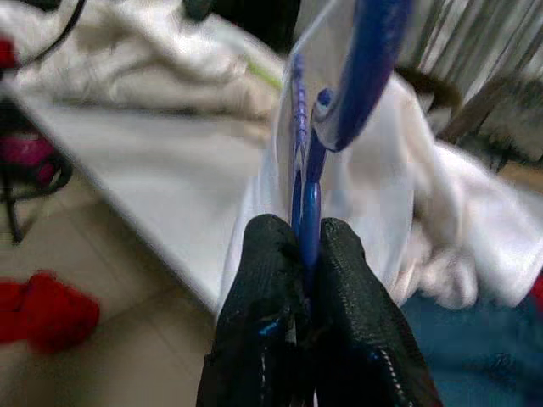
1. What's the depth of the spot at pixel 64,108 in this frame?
524 millimeters
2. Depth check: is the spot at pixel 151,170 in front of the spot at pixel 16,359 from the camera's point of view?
Yes
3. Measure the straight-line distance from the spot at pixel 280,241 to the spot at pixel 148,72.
553 millimeters
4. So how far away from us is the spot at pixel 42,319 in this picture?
923 millimeters
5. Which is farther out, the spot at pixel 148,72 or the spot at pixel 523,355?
The spot at pixel 148,72
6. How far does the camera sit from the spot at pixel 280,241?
76 millimeters
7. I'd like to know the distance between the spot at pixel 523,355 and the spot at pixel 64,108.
646 millimeters
